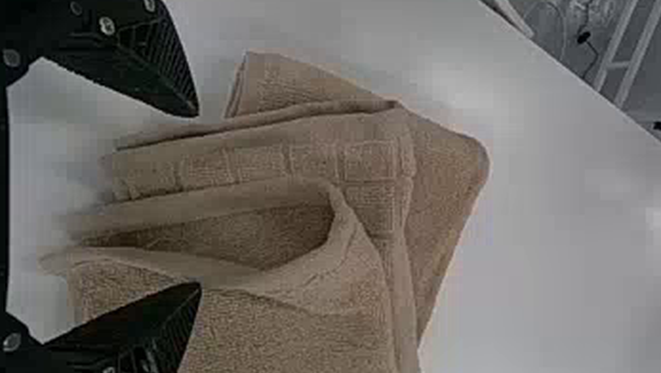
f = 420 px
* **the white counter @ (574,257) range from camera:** 15.1 in
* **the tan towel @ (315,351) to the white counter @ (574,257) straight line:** 11.1 in
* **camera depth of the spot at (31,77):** 8.0 in
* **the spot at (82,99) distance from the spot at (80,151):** 1.0 in
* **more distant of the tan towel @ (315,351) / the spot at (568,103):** The spot at (568,103)
